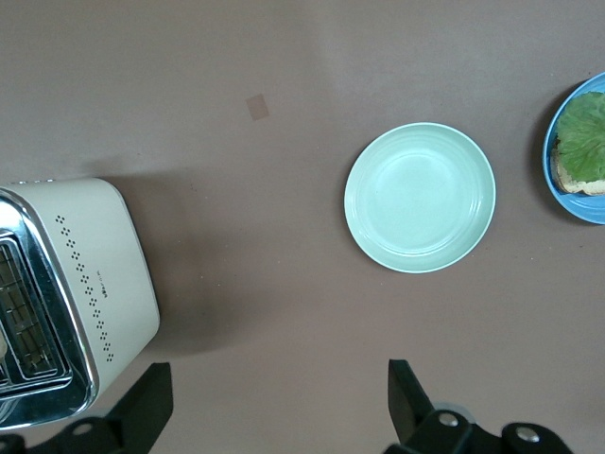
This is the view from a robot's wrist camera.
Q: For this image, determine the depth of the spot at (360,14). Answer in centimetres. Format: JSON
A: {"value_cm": 46.1}
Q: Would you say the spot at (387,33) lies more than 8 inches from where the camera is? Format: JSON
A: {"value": true}
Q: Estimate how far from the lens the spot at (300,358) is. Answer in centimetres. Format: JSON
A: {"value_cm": 55.9}
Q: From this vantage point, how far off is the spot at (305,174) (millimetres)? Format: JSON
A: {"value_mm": 502}
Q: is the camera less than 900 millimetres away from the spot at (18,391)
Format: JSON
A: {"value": true}
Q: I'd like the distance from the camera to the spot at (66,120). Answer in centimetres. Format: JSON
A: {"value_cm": 49.4}
